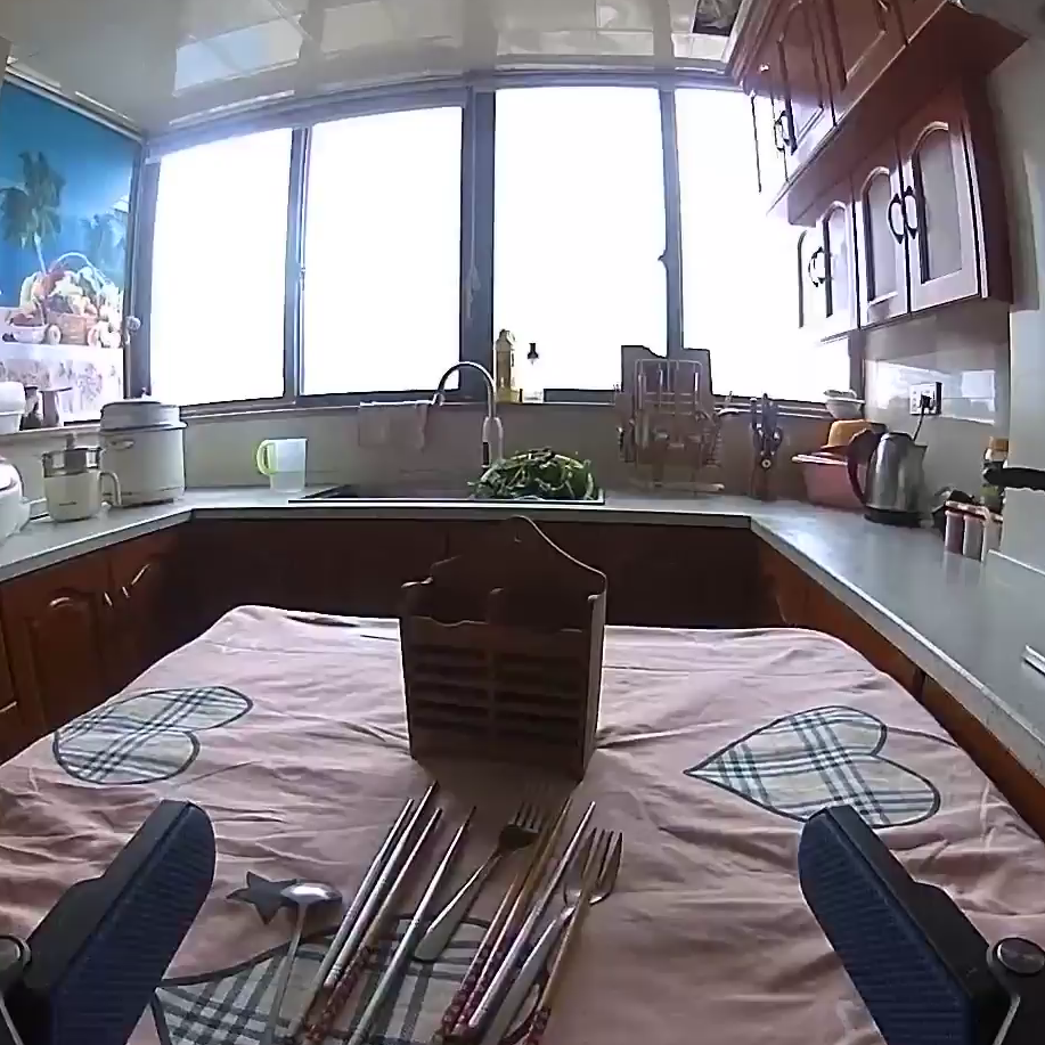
If the image were rotated a full 360 degrees, which side would the kettle be on, right or left?
=> right
If the plaid heart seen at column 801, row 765 swapped spots with whatever lies at the centre of the frame, would the centre item head left or right?
=> right
Towing the kettle and the plaid heart away from the lens together, is the kettle the trailing one?
=> no
Reading the photo left to right like a line of English text, do you come to the kettle before or after the photo's centre?
=> after
In normalised coordinates running from -1 at the left edge to +1 at the right edge, is the plaid heart's horizontal coordinate negative or positive?
=> positive
